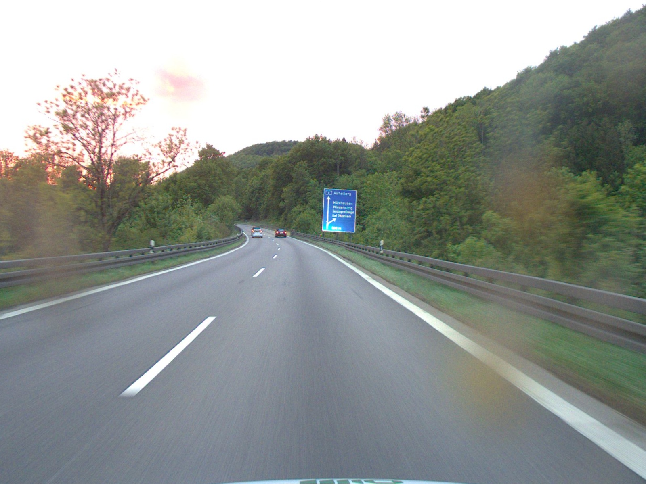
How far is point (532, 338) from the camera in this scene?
8.47 m

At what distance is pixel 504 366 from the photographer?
7.87m

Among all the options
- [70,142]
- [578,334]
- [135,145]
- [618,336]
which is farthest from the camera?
[135,145]

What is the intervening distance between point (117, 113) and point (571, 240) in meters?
41.9

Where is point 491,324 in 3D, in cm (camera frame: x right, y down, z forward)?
(270, 126, 1046)

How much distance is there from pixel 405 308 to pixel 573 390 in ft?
23.5

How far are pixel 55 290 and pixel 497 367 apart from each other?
501 inches

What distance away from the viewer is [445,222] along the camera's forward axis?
41.3 metres

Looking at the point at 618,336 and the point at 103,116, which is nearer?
the point at 618,336

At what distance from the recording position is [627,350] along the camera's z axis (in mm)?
6937

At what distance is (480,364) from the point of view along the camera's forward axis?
799 centimetres

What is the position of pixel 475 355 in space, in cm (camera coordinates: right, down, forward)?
(200, 142, 856)

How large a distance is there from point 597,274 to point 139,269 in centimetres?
1688

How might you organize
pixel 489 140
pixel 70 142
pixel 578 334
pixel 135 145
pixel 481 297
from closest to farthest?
1. pixel 578 334
2. pixel 481 297
3. pixel 489 140
4. pixel 70 142
5. pixel 135 145

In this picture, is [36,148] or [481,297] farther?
[36,148]

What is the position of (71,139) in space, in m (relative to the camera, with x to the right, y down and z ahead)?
(-19.47, -7.56, 50.26)

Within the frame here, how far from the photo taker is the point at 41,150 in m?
48.9

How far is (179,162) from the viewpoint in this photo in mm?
50258

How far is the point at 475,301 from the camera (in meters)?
12.8

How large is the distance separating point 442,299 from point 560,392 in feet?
24.4

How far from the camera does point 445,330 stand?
35.3 ft

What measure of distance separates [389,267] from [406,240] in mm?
28088
